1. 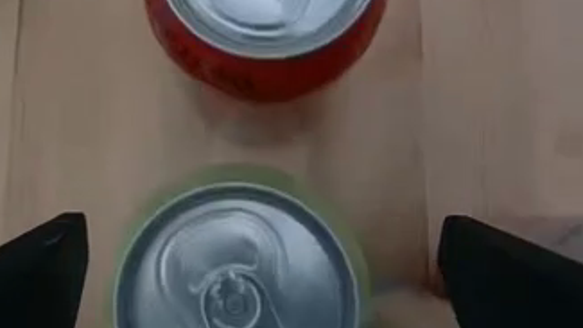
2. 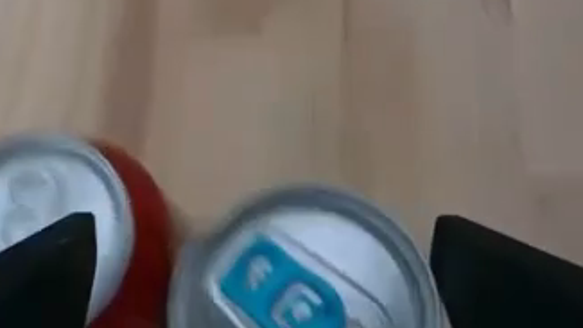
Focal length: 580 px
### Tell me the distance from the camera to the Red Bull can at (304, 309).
11.5 cm

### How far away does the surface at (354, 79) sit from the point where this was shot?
33.1 cm

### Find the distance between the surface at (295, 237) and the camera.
12.0 cm

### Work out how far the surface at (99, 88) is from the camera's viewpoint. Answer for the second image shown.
34.2 cm

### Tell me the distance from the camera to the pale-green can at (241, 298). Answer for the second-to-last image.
13.3 cm

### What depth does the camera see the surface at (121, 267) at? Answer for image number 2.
13.4 cm

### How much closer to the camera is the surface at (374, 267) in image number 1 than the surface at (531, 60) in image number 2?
7.5 cm

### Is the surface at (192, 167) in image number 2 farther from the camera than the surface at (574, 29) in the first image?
yes

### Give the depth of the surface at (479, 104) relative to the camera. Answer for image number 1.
26.3 cm

